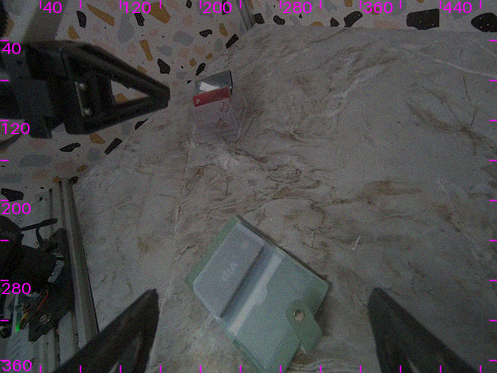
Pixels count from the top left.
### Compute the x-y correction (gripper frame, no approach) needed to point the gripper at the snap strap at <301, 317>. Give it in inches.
1 inch right / 4 inches down

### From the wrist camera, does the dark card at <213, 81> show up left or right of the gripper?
left

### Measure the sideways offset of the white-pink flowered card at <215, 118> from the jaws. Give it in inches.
4 inches left

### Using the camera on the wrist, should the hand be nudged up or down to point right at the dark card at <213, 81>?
up

